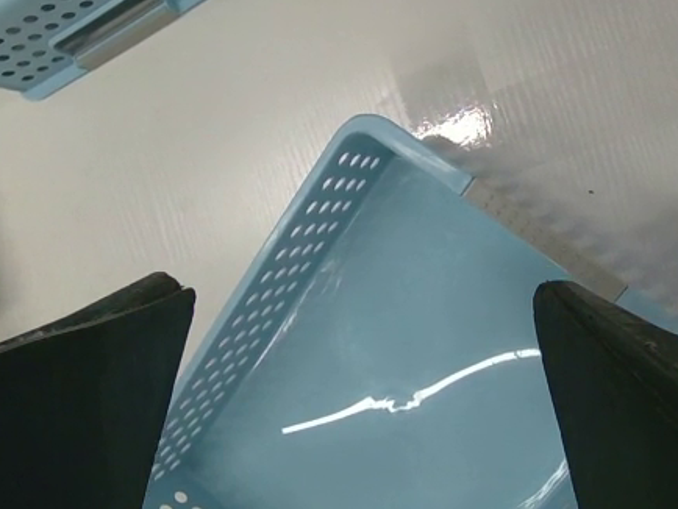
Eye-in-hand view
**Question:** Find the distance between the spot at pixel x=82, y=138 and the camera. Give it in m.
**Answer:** 0.437

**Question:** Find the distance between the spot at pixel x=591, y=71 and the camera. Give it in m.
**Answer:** 0.322

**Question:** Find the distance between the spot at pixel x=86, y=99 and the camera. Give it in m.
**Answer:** 0.432

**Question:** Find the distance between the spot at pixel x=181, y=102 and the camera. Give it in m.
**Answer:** 0.407

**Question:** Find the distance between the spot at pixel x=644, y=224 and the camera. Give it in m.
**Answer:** 0.322

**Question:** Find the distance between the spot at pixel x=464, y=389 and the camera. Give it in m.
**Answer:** 0.366

